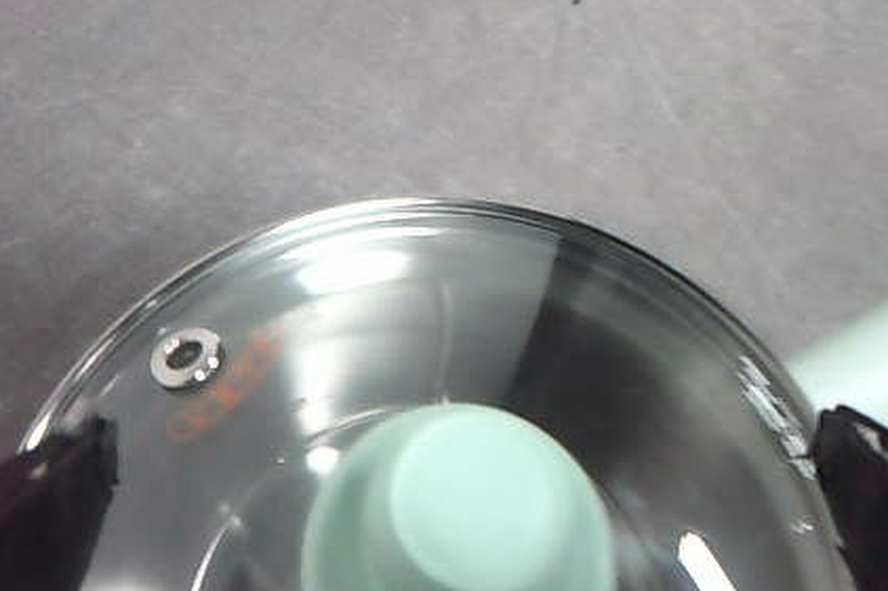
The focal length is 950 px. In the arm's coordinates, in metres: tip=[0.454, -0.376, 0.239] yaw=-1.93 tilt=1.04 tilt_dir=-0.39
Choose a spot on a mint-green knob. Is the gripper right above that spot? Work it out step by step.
Mint-green knob: at (459, 566)
Spot straight below the gripper: (471, 484)
Gap right in the picture ≈ -0.002 m
Gap up in the picture ≈ -0.010 m
Picture right, in the arm's axes = (cos(yaw), sin(yaw)) = (cos(-1.93), sin(-1.93)) = (-0.352, -0.936)
Picture up, in the arm's axes = (-sin(yaw), cos(yaw)) = (0.936, -0.352)
Move = gap right * picture right + gap up * picture up = -0.002 * (-0.352, -0.936) + (-0.010) * (0.936, -0.352) = (-0.009, 0.005) m
Goal = tip + move = (0.454, -0.376) + (-0.009, 0.005) = (0.445, -0.371) m
Length of the move = sqrt((-0.009)^2 + 0.005^2) = 0.010 m
Lined up (within 0.02 m)? 0.010 < 0.02, so yes
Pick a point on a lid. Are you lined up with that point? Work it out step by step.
Lid: at (253, 379)
Spot straight below the gripper: (471, 484)
Gap right in the picture ≈ -0.045 m
Gap up in the picture ≈ 0.048 m
Picture right, in the arm's axes = (cos(yaw), sin(yaw)) = (cos(-1.93), sin(-1.93)) = (-0.352, -0.936)
Picture up, in the arm's axes = (-sin(yaw), cos(yaw)) = (0.936, -0.352)
Move = gap right * picture right + gap up * picture up = -0.045 * (-0.352, -0.936) + 0.048 * (0.936, -0.352) = (0.061, 0.025) m
Goal = tip + move = (0.454, -0.376) + (0.061, 0.025) = (0.515, -0.351) m
Length of the move = sqrt(0.061^2 + 0.025^2) = 0.066 m
Lined up (within 0.02 m)? 0.066 >= 0.02, so no
